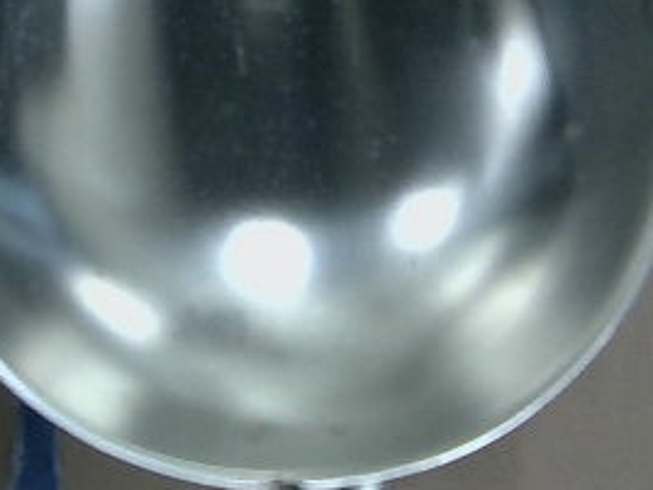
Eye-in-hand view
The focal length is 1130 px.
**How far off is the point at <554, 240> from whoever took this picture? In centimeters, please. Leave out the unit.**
16.1

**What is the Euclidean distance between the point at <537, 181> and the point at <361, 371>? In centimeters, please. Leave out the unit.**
3.8

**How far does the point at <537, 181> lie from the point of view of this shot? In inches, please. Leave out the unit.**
6.5

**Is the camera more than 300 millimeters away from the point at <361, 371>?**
No.

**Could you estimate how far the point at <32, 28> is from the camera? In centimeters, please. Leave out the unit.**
15.7

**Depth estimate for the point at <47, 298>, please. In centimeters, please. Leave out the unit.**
14.4

